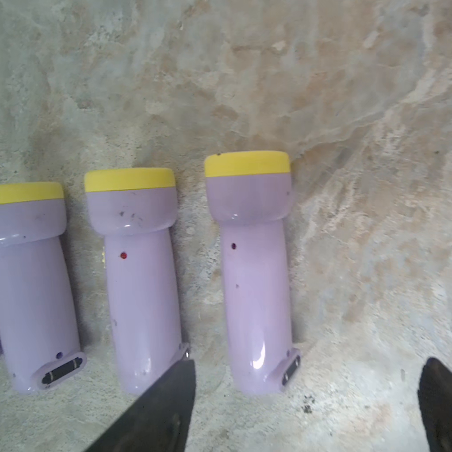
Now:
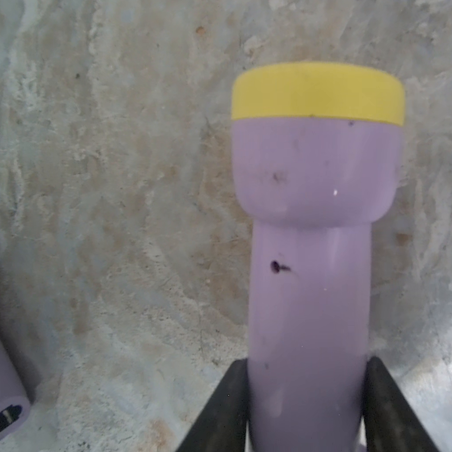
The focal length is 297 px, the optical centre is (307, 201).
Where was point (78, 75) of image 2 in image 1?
[437, 152]
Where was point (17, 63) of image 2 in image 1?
[389, 120]
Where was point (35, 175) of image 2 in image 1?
[365, 200]
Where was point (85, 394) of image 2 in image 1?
[329, 364]
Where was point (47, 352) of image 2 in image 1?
[310, 323]
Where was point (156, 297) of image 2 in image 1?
[426, 322]
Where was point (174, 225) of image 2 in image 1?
out of view
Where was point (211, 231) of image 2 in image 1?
out of view
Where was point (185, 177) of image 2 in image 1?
out of view
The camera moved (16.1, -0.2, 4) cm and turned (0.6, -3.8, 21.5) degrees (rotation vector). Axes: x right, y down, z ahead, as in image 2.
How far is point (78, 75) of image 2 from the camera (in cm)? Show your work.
Same point in image 1: (437, 152)
Lens distortion: small, but non-square pixels can throw off triangulation
Depth by eye ≈ 12.0 cm
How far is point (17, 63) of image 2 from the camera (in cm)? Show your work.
Same point in image 1: (389, 120)
Lens distortion: small, but non-square pixels can throw off triangulation
Depth by eye ≈ 12.5 cm
